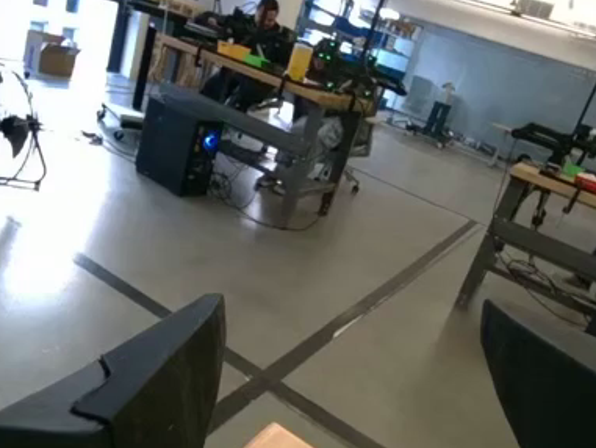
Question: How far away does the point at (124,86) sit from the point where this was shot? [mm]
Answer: 3850mm

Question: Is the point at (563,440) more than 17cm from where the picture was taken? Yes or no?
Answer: No

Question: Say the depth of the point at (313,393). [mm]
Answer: 1405mm

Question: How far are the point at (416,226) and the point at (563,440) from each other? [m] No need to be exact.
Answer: 2.86m

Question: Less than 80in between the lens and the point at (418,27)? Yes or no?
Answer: No

